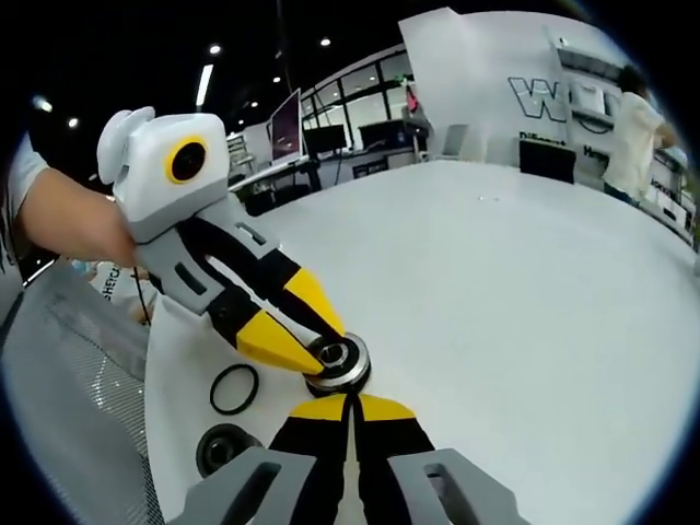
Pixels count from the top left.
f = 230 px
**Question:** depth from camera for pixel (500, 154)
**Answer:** 1.492 m.

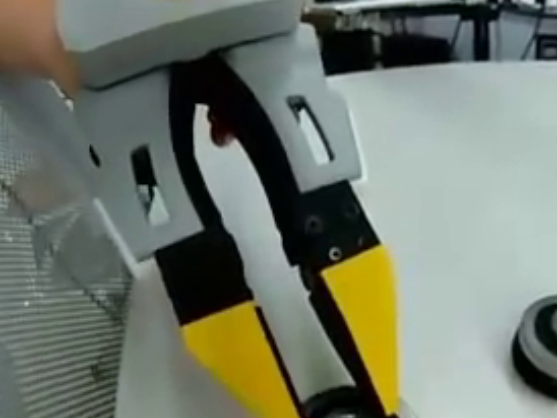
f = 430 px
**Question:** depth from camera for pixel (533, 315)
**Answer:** 0.135 m.

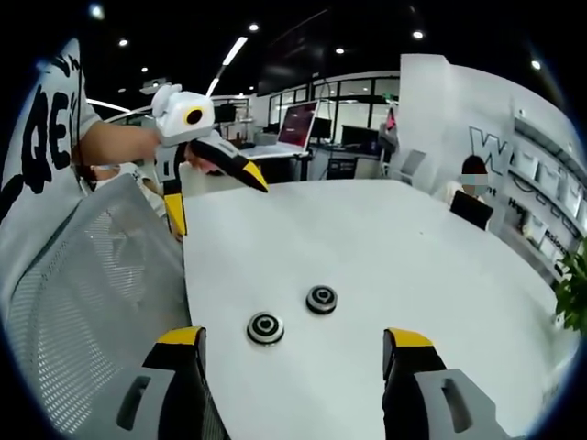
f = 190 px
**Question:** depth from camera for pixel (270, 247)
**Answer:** 0.368 m.

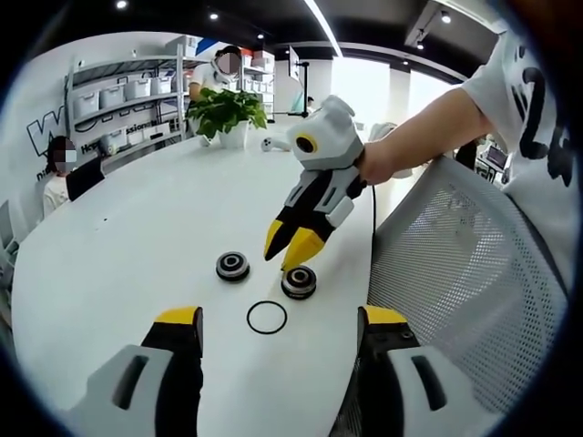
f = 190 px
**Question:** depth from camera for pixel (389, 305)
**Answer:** 0.203 m.

